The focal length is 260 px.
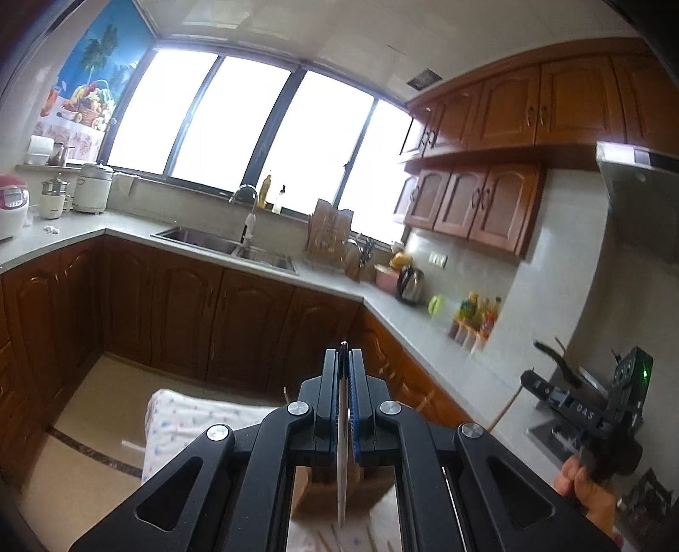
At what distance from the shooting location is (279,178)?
1.700 metres

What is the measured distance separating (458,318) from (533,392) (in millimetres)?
1027

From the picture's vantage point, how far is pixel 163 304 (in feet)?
3.500

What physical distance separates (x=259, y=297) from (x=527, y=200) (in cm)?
127.6

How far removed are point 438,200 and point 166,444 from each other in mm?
1564

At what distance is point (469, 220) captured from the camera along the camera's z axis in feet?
3.715

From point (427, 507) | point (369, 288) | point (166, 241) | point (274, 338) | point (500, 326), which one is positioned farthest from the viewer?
point (369, 288)

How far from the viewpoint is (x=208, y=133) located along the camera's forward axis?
4.768 ft

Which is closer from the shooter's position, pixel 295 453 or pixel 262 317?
pixel 295 453

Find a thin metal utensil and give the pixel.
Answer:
(342, 474)

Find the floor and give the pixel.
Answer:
(85, 425)

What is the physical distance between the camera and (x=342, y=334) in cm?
140.7

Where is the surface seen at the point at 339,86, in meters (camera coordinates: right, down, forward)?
(-0.033, -1.601, 1.597)

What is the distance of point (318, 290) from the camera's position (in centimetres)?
128.5

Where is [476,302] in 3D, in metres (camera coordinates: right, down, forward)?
(0.710, 0.064, 1.271)

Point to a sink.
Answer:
(224, 247)

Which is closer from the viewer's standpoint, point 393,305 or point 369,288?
point 393,305

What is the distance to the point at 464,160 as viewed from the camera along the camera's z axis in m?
1.165

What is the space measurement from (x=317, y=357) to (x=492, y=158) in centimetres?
138.0

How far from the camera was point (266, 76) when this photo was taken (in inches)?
55.77

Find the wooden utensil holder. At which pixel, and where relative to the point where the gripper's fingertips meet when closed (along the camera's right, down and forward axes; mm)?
[310, 488], offset (-41, 209, 122)
